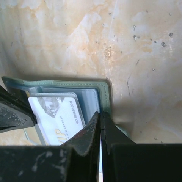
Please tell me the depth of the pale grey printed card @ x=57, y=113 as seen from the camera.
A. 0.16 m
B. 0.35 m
A

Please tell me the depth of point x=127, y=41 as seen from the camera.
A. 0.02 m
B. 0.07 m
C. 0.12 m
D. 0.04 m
C

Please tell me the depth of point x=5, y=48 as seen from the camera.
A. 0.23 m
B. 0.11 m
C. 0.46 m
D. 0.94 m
A

